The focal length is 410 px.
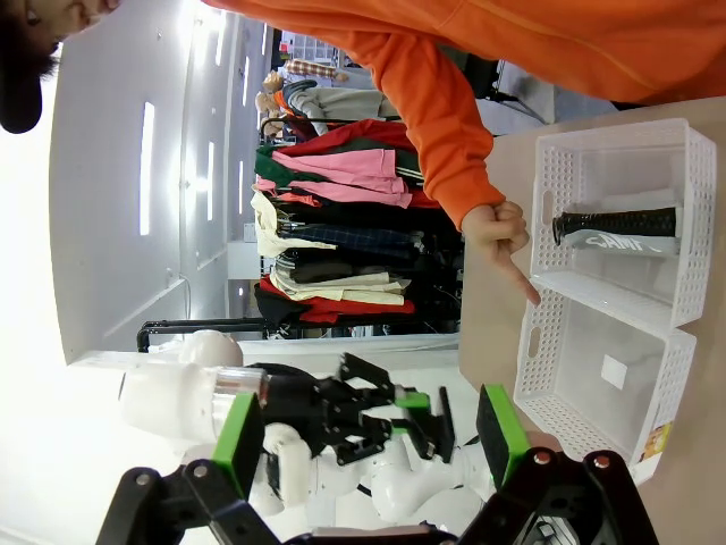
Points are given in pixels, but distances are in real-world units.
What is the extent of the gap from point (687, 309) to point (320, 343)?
2126 mm

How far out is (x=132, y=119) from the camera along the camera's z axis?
267.2 centimetres

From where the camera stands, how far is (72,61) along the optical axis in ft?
5.43

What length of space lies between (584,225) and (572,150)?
0.566ft

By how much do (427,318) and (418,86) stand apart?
210.7 centimetres

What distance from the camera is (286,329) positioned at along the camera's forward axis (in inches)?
84.90

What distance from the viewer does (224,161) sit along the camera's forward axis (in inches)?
214.23

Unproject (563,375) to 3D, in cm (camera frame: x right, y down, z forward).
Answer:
(32.1, 15.6, 61.3)

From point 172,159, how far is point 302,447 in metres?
4.15

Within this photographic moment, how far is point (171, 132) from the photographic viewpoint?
3669mm

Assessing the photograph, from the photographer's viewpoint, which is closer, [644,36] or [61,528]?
[644,36]

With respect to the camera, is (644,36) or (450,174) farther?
(450,174)

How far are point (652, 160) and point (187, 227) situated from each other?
14.655ft

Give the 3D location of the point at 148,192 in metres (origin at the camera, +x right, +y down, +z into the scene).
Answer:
(-1.877, -0.751, 3.130)

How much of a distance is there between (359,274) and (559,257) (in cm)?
149.0

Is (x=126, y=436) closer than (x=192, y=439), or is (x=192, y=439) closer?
(x=192, y=439)

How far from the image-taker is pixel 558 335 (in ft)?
2.02

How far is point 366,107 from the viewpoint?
320.8 cm

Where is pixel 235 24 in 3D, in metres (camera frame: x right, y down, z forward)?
(-1.830, -3.543, 4.741)

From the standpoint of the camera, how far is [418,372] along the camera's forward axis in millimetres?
2037

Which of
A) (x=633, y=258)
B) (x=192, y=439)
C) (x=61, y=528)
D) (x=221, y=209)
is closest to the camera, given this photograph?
(x=192, y=439)

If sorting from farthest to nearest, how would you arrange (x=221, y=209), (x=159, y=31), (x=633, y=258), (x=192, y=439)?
1. (x=221, y=209)
2. (x=159, y=31)
3. (x=633, y=258)
4. (x=192, y=439)

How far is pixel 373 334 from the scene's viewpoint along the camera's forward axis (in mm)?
2706
